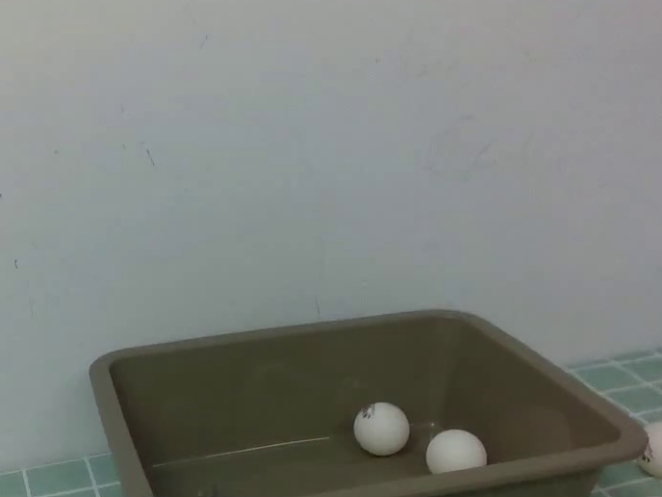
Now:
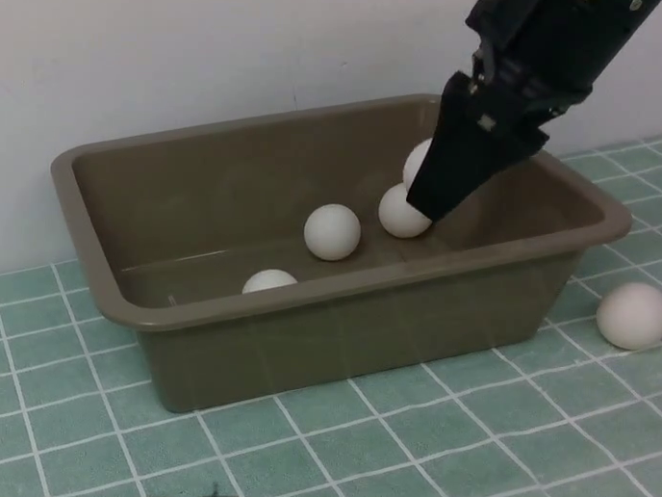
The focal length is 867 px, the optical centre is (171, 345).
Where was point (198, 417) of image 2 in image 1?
out of view
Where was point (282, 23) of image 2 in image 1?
[307, 243]
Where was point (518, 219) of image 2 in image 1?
[538, 430]
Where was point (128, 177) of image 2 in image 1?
[162, 379]
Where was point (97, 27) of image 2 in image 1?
[139, 245]
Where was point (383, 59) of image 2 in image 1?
[402, 275]
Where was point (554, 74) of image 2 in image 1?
moved
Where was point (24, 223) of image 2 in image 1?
[61, 419]
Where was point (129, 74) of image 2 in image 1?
[166, 286]
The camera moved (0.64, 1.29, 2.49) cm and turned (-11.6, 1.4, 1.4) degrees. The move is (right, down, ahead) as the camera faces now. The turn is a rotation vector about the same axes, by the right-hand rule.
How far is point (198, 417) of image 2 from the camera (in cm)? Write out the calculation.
Same point in image 1: out of view, so can't triangulate
Depth by eye ≈ 50.0 cm
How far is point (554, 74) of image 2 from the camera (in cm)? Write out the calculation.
Same point in image 1: it moved, so can't triangulate
Depth by eye ≈ 41.0 cm
